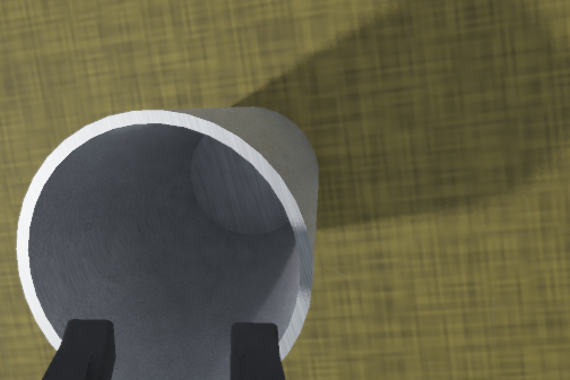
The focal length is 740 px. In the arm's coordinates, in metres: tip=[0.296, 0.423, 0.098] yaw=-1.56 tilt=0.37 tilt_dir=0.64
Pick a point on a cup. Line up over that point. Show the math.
Cup: at (173, 242)
Going straight down, the gripper lands at: (282, 190)
Error right in the image ≈ -0.031 m
Error up in the image ≈ -0.014 m
Image right, in the arm's axes = (cos(yaw), sin(yaw)) = (cos(-1.56), sin(-1.56)) = (0.011, -1.000)
Image up, in the arm's axes = (-sin(yaw), cos(yaw)) = (1.000, 0.011)
Move = error right * image right + error up * image up = -0.031 * (0.011, -1.000) + (-0.014) * (1.000, 0.011) = (-0.014, 0.031) m
New position = tip + move = (0.296, 0.423) + (-0.014, 0.031) = (0.282, 0.454) m
Distance to move = sqrt((-0.014)^2 + 0.031^2) = 0.034 m
Lined up to begin with (within 0.02 m)? 0.034 >= 0.02, so no
